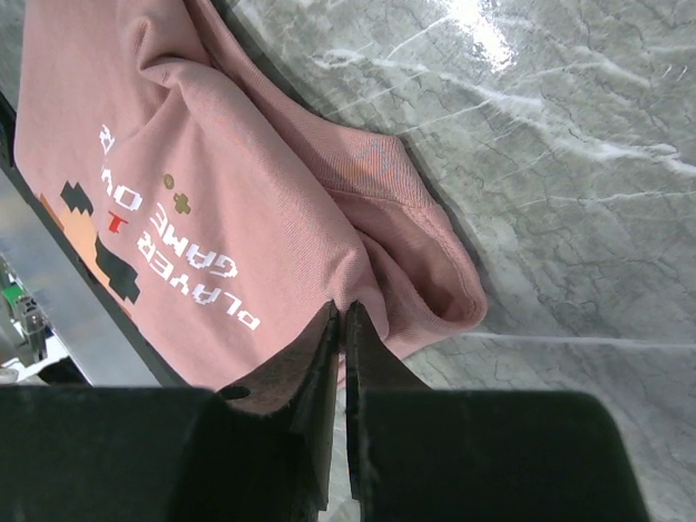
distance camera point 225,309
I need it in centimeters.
about 23.3 cm
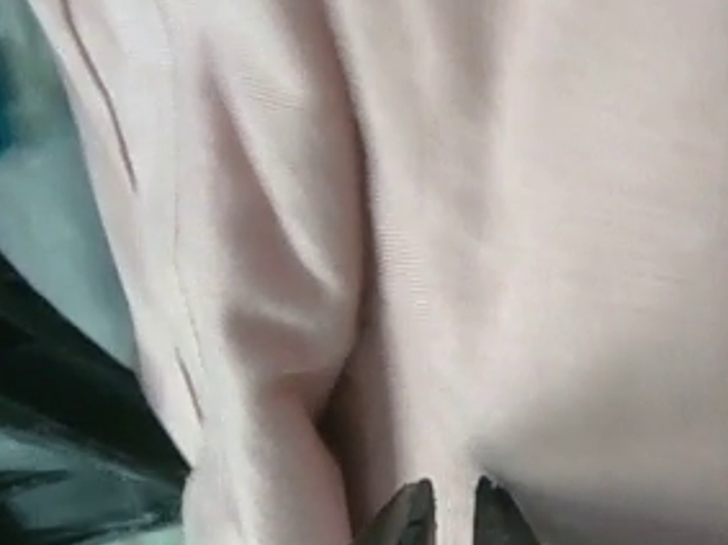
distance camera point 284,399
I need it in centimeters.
about 17.0 cm
